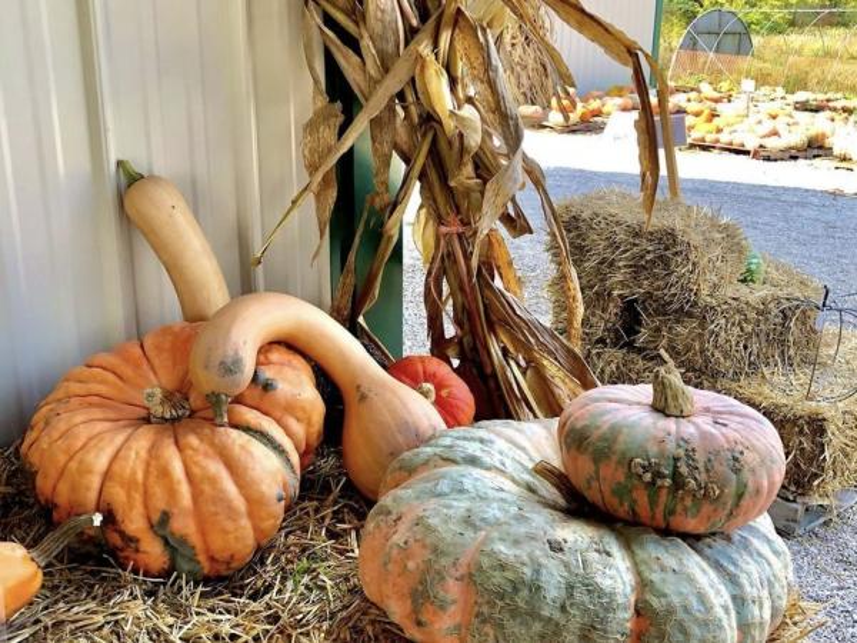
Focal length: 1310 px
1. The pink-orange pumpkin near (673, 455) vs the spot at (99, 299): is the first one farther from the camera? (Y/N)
N
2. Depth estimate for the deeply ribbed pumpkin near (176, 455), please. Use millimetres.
~1624 mm
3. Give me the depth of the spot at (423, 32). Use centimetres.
~187.0 cm
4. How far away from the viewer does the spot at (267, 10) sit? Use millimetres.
~1955 mm
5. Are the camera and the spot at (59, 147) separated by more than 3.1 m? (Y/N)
N
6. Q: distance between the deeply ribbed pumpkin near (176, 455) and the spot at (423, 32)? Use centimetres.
~69.8 cm
